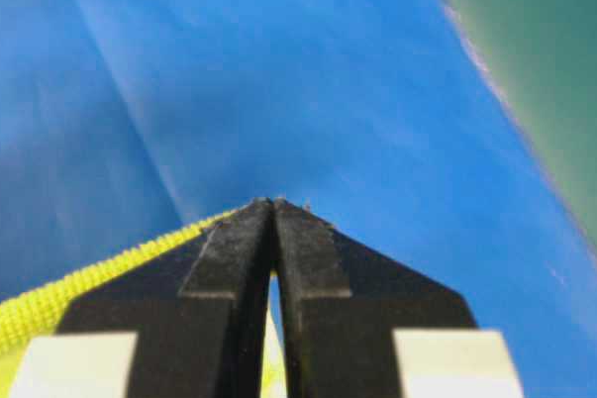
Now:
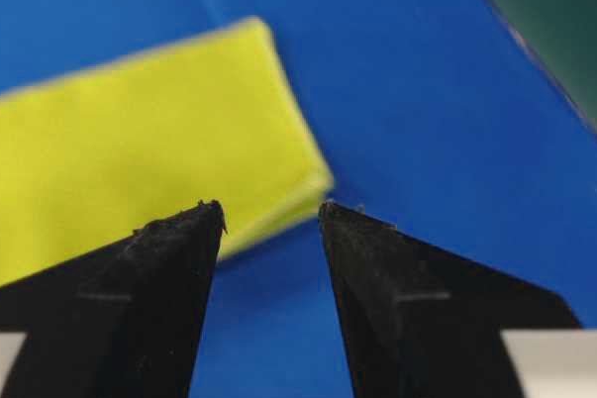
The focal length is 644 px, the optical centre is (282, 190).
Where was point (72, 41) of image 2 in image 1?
out of view
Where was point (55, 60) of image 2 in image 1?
out of view
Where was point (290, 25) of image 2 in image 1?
[165, 6]
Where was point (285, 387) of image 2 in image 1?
out of view
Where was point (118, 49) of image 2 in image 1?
out of view
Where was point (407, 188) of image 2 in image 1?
hidden
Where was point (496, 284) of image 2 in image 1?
on the gripper
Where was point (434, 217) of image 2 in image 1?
hidden
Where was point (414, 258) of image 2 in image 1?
on the gripper
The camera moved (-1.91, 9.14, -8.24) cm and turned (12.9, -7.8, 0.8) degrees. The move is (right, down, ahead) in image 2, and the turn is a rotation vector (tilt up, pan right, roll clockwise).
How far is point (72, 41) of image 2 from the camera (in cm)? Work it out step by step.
Match in image 1: out of view, so can't triangulate
Depth ≈ 41.1 cm
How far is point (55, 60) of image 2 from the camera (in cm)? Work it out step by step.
Match in image 1: out of view, so can't triangulate
Depth ≈ 40.3 cm
